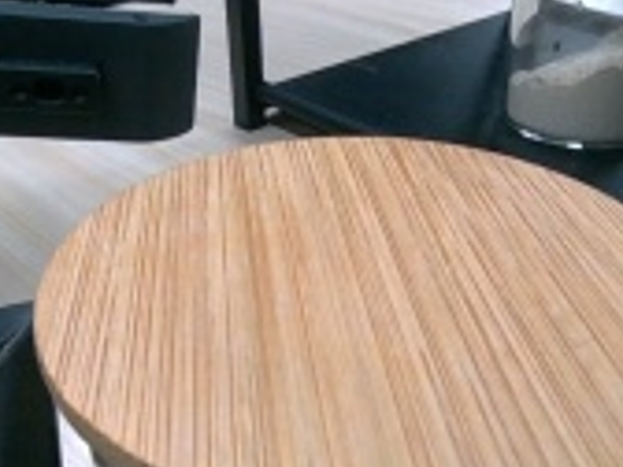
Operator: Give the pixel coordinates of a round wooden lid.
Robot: (380,335)
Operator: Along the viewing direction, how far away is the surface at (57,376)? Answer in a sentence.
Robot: In camera coordinates, the surface at (57,376) has a depth of 0.06 m.
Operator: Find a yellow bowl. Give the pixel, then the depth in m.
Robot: No yellow bowl in view, so I can't say.
